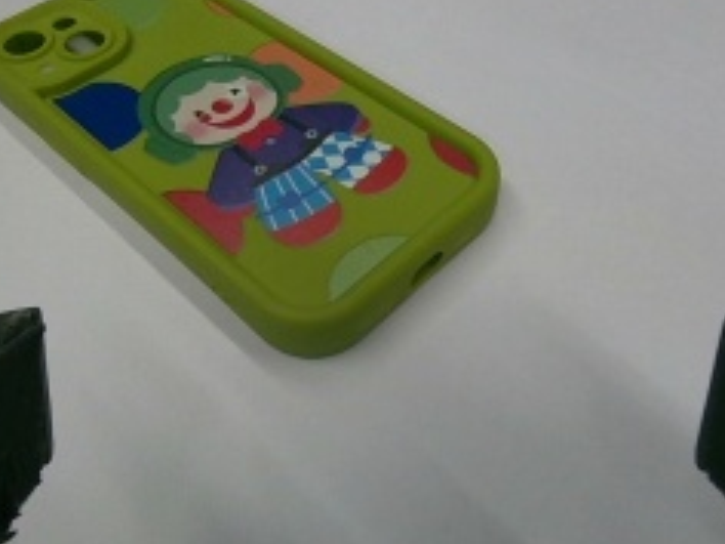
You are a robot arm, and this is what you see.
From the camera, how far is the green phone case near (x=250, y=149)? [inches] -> 6.7 inches
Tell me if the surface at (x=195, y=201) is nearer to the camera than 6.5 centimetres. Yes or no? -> no
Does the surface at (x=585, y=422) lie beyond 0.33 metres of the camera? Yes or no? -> no
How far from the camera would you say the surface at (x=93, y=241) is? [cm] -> 16.5 centimetres
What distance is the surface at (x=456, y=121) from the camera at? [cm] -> 19.4 centimetres
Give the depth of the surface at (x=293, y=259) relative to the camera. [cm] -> 15.0 centimetres
